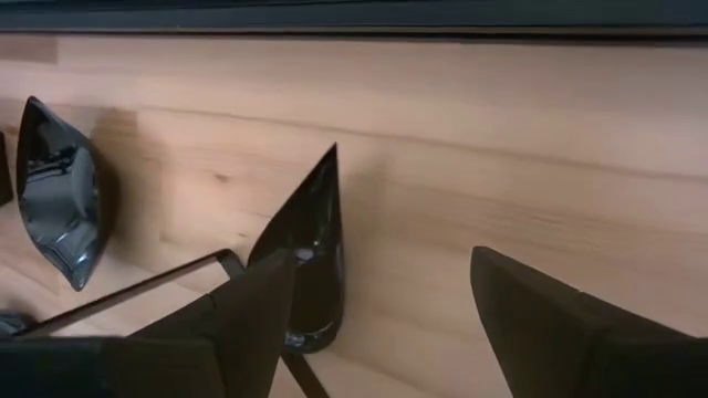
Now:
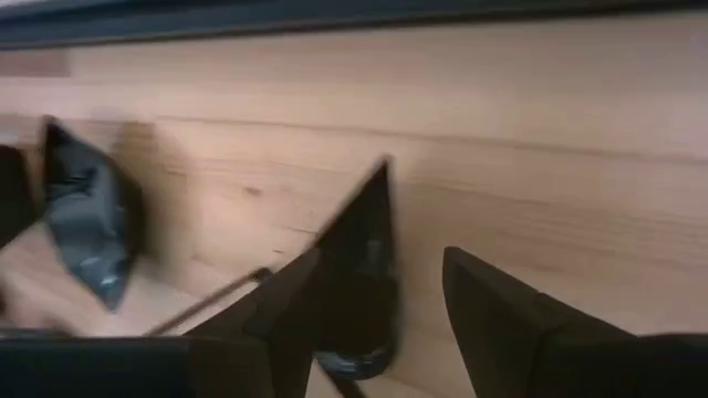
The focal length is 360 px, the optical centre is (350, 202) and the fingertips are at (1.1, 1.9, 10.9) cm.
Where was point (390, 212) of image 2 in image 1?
[338, 199]
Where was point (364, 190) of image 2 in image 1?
[310, 175]
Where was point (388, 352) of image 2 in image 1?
[334, 327]
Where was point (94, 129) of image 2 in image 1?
[78, 114]
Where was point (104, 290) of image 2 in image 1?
[73, 270]
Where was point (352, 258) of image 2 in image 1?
[302, 235]
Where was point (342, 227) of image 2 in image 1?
[291, 209]
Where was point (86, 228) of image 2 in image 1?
[60, 208]
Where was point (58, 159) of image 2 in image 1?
[40, 136]
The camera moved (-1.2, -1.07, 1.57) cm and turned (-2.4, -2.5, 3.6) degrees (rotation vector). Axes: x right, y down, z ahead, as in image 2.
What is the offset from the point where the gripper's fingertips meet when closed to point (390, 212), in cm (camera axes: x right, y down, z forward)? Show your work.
Match in image 1: (338, 199)
Lens distortion: small
With the camera's turn undone = (338, 199) rotated by (2.4, 2.5, -3.6) degrees = (353, 184)
Parallax in x = 353 - 390 = -37 px
Pixels from centre = 353 - 350 = 3 px
Depth = (focal length · move right - pixels from centre · move ahead) / parallax = (360 · (-1.2) - 3 · 1.57) / (-37) = (-432 - 4.71) / (-37) = -436.71 / (-37) = 11.8 cm
Right of the camera = (x - centre x) · depth / focal length = (390 - 350) · 11.8 / 360 = 1.3 cm
Down from the camera = (y - centre y) · depth / focal length = (212 - 202) · 11.8 / 360 = 0.3 cm
From the fingertips = (right, down, depth) - fingertips = (1.3, 0.3, 11.8) - (1.1, 1.9, 10.9) = (0.2, -1.6, 0.9) cm
Between the fingers? maybe
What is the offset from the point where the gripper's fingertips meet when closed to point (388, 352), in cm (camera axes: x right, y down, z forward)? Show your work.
Match in image 1: (334, 327)
Lens distortion: small
With the camera's turn undone = (334, 327) rotated by (2.4, 2.5, -3.6) degrees = (357, 311)
Parallax in y = 311 - 352 = -41 px
Pixels from centre = 311 - 202 = 109 px
Depth = (focal length · move down - pixels from centre · move ahead) / parallax = (360 · (-1.07) - 109 · 1.57) / (-41) = (-385.2 - 171.13) / (-41) = -556.33 / (-41) = 13.6 cm
Right of the camera = (x - centre x) · depth / focal length = (388 - 350) · 13.6 / 360 = 1.4 cm
Down from the camera = (y - centre y) · depth / focal length = (352 - 202) · 13.6 / 360 = 5.7 cm
From the fingertips = (right, down, depth) - fingertips = (1.4, 5.7, 13.6) - (1.1, 1.9, 10.9) = (0.3, 3.8, 2.7) cm
Between the fingers? no
